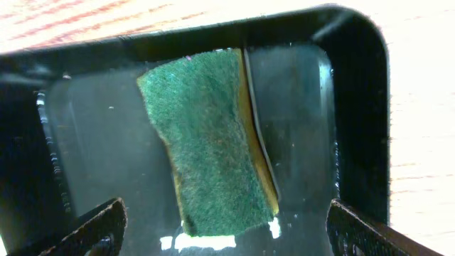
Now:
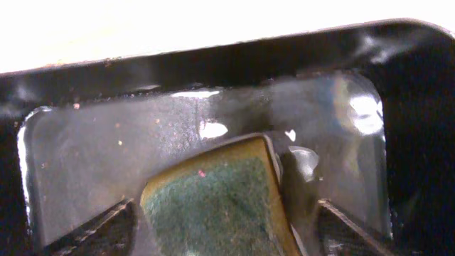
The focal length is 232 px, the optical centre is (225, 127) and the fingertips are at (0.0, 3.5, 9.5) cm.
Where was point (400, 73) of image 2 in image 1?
[341, 44]
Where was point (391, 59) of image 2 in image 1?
[334, 33]
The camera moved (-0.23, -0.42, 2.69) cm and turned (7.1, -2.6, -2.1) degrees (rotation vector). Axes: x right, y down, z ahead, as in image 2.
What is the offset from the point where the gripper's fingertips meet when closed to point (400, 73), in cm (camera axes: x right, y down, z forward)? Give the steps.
Match in image 1: (341, 44)
Lens distortion: small
Corrected for the turn = (341, 44) rotated by (-7.1, 2.6, 2.1) degrees = (353, 78)
Parallax in x = 353 - 400 = -47 px
Pixels from centre = 353 - 225 = 128 px
Depth = (focal length * move right - pixels from centre * move ahead) / parallax = (232 * (-0.23) - 128 * 2.69) / (-47) = (-53.36 - 344.32) / (-47) = -397.68 / (-47) = 8.5 cm
Right of the camera = (x - centre x) * depth / focal length = (400 - 225) * 8.5 / 232 = 6.4 cm
Down from the camera = (y - centre y) * depth / focal length = (73 - 127) * 8.5 / 232 = -2.0 cm
From the fingertips = (right, down, depth) - fingertips = (6.4, -2.0, 8.5) - (0.0, 3.5, 9.5) = (6.4, -5.5, -1.0) cm
Between the fingers? no
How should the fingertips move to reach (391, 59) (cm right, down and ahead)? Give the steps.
Match in image 1: (334, 33)
Lens distortion: small
Corrected for the turn = (334, 33) rotated by (-7.1, 2.6, 2.1) degrees = (345, 67)
Parallax in x = 345 - 391 = -46 px
Pixels from centre = 345 - 225 = 120 px
Depth = (focal length * move right - pixels from centre * move ahead) / parallax = (232 * (-0.23) - 120 * 2.69) / (-46) = (-53.36 - 322.8) / (-46) = -376.16 / (-46) = 8.2 cm
Right of the camera = (x - centre x) * depth / focal length = (391 - 225) * 8.2 / 232 = 5.9 cm
Down from the camera = (y - centre y) * depth / focal length = (59 - 127) * 8.2 / 232 = -2.4 cm
From the fingertips = (right, down, depth) - fingertips = (5.9, -2.4, 8.2) - (0.0, 3.5, 9.5) = (5.9, -5.9, -1.3) cm
Between the fingers? no
